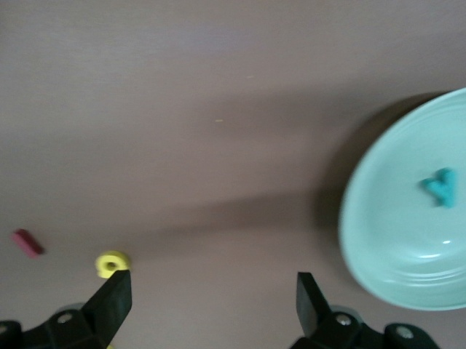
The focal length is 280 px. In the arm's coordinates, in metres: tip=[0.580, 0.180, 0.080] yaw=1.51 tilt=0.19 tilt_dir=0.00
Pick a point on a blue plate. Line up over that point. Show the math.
Blue plate: pixel (403, 238)
Spot straight below the gripper: (219, 213)
Gap right in the picture ≈ 0.165 m
Gap up in the picture ≈ -0.026 m
Picture right, in the arm's axes = (cos(yaw), sin(yaw)) = (cos(1.51), sin(1.51)) = (0.061, 0.998)
Picture up, in the arm's axes = (-sin(yaw), cos(yaw)) = (-0.998, 0.061)
Move = gap right × picture right + gap up × picture up = 0.165 × (0.061, 0.998) + (-0.026) × (-0.998, 0.061) = (0.036, 0.163) m
New position = tip + move = (0.580, 0.180) + (0.036, 0.163) = (0.616, 0.343) m
Distance to move = √(0.036² + 0.163²) = 0.167 m
Lined up already (within 0.02 m)? 0.167 ≥ 0.02, so no
